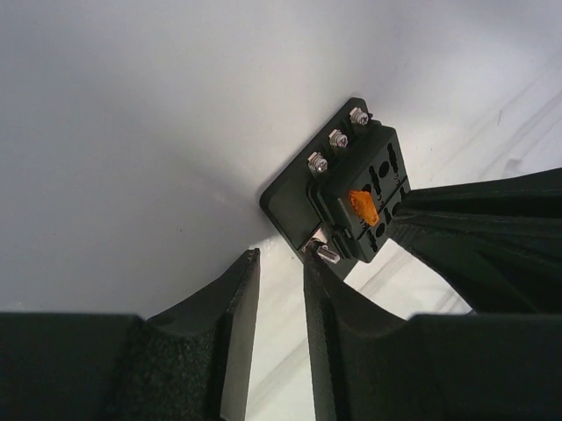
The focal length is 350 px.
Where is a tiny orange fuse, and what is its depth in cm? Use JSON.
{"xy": [362, 201], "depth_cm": 14.4}
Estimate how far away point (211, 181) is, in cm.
13.2
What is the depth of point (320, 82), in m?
0.15
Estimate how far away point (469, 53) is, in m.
0.23
